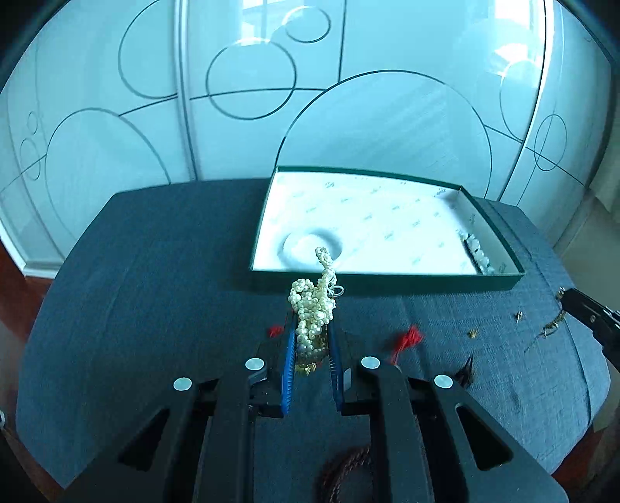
The distance from the camera to the surface at 373,337 is 19.9 centimetres.
The depth at the surface at 466,401 is 4.9 centimetres.
Of the two, the surface at 510,181 and the surface at 400,119, the farther is the surface at 510,181.
